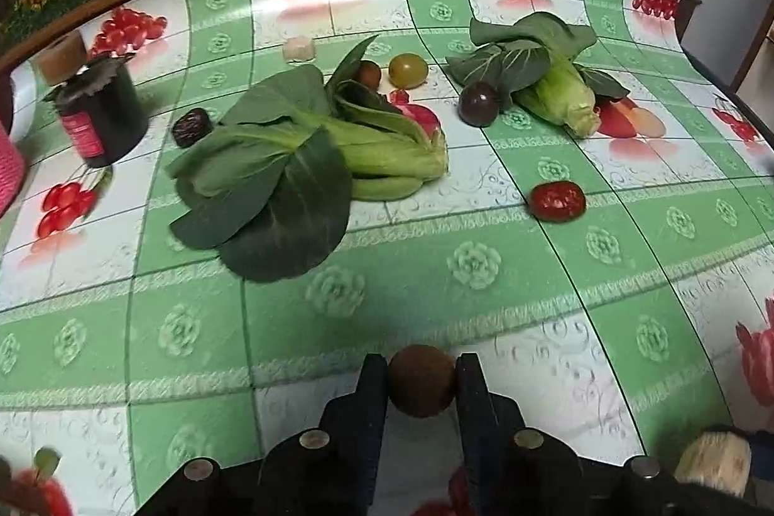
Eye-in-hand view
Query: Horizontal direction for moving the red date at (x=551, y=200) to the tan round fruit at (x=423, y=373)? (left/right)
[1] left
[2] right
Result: [1] left
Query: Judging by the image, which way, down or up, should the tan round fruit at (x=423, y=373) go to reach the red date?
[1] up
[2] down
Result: [1] up
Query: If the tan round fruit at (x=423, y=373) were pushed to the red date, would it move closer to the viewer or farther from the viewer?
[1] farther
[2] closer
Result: [1] farther
